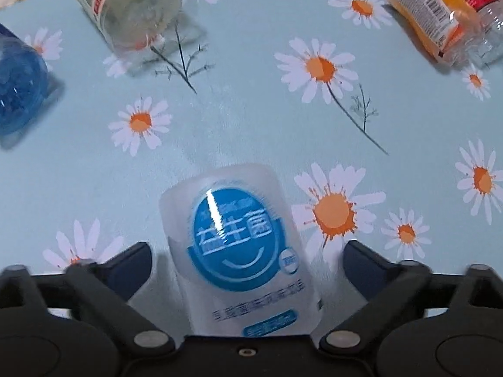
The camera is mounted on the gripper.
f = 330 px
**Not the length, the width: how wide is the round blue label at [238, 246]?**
Approx. 4cm.

